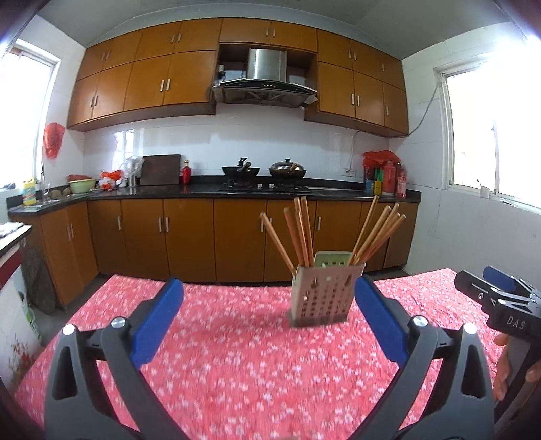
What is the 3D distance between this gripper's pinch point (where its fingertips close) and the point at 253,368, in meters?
0.246

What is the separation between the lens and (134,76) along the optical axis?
1.205m

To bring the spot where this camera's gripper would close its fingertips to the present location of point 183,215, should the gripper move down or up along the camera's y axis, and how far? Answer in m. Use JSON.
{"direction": "up", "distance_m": 0.072}

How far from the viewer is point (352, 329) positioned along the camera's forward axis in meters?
0.363

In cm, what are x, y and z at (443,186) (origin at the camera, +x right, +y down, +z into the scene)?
(158.7, -31.7, 138.5)

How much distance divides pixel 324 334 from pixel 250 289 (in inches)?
8.85

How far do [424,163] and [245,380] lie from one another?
87.90 inches

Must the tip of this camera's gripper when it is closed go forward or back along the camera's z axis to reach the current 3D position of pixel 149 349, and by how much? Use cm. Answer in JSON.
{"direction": "back", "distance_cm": 6.5}

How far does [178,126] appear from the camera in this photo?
1737 millimetres

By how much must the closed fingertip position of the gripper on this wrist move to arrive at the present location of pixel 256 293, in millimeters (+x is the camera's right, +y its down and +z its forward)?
(-32, 146, 363)

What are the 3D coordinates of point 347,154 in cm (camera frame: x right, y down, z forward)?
(84.6, -72.4, 206.3)

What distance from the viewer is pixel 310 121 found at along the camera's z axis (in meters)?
1.910

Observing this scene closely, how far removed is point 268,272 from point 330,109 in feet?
4.851

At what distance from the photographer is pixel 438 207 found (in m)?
1.461

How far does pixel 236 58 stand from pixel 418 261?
273.7 cm

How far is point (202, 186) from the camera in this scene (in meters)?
1.666

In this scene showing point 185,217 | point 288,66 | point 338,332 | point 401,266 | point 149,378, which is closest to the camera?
point 149,378

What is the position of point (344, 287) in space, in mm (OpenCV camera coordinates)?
(144, 128, 366)

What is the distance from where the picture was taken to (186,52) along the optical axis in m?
1.241

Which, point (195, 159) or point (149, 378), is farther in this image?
point (195, 159)

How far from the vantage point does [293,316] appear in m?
0.379

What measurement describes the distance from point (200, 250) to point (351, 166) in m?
1.738

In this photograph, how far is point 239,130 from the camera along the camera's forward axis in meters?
1.843

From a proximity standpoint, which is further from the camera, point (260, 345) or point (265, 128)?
point (265, 128)

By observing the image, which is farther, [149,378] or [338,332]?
[338,332]

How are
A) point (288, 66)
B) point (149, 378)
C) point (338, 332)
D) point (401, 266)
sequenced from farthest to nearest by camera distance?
point (401, 266) > point (288, 66) > point (338, 332) > point (149, 378)

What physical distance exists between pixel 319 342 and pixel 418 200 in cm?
199.6
